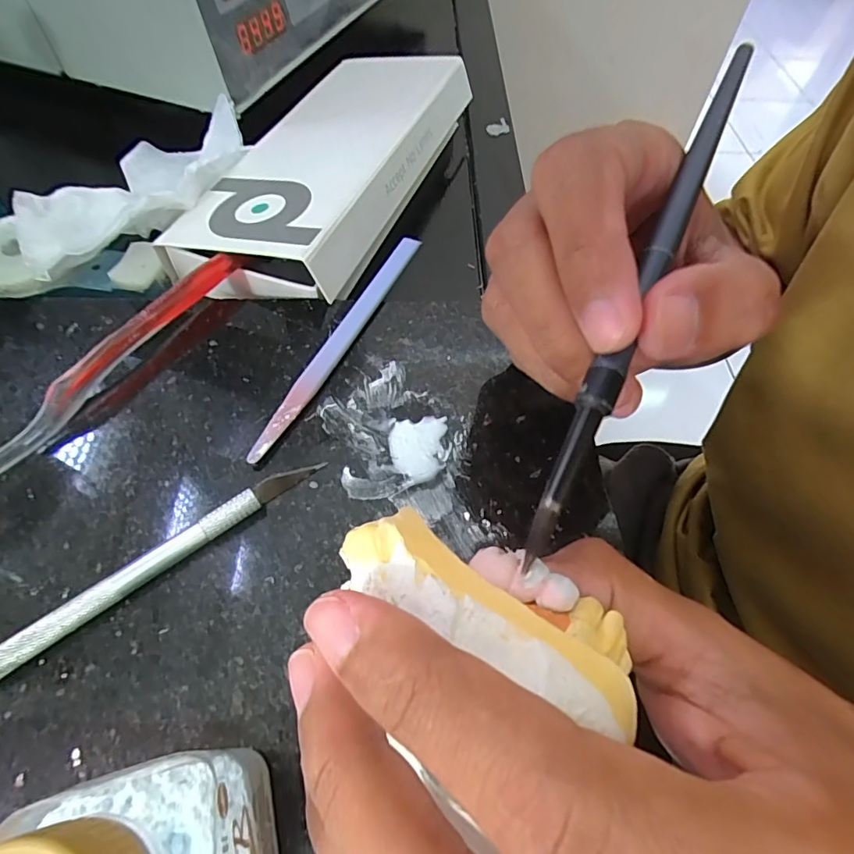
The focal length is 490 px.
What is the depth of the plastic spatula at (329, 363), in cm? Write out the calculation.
Endpoints: (417, 239), (248, 464)
Real span ~ 12.2 cm
Span in the image = sqrt((417 - 248)**2 + (464 - 239)**2) = 281 px
Distance from the camera = focal length * real span / span in the image = 490 * 12.2 / 281 = 21.3 cm
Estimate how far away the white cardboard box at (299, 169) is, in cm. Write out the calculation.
Endpoints: (214, 298), (461, 58)
Real span ~ 19.4 cm
Span in the image = sqrt((461 - 214)**2 + (298 - 58)**2) = 344 px
Distance from the camera = focal length * real span / span in the image = 490 * 19.4 / 344 = 27.6 cm
